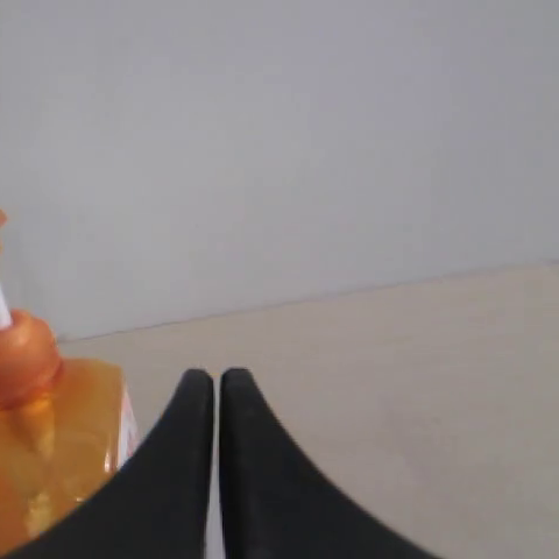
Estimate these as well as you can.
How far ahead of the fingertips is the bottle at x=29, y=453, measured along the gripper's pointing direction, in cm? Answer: Something like 8.4 cm.
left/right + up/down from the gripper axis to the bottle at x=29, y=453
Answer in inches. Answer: Go 2.9 in to the left and 3.1 in down.
